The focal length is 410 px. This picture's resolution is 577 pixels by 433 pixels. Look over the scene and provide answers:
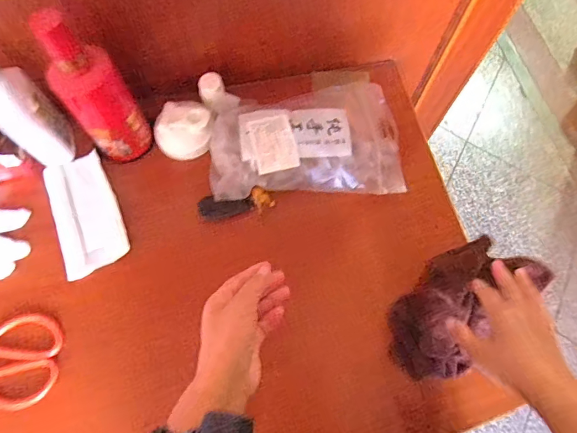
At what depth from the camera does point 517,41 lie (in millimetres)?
1581

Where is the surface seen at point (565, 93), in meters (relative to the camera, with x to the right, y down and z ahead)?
(1.047, -0.464, 1.495)

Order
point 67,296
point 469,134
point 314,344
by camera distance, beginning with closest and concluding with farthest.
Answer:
point 67,296 → point 314,344 → point 469,134

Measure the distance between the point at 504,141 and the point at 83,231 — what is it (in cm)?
143.6

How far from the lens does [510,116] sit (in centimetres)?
151.9

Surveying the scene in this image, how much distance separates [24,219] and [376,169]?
1.677 ft

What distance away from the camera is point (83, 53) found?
450 mm

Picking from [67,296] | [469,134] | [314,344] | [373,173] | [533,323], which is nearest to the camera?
[533,323]

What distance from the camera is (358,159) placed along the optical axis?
0.616 meters

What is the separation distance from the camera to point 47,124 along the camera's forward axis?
54.5cm

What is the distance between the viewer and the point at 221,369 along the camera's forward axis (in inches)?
13.74

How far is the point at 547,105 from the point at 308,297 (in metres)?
1.367

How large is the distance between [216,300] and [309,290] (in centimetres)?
30.3

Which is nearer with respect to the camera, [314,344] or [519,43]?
[314,344]

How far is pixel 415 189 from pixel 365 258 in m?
0.136

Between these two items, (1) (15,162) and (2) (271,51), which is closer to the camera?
(1) (15,162)

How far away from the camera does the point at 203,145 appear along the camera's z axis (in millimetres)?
605

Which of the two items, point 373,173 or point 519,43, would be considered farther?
point 519,43

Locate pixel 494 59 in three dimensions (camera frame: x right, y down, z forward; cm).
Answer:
(83.4, -63.5, 158.8)

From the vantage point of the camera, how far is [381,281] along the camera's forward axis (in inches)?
26.19

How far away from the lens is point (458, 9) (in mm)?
611

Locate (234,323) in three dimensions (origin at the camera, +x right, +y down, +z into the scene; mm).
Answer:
(-46, 91, 368)

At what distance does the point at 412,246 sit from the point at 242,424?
401mm
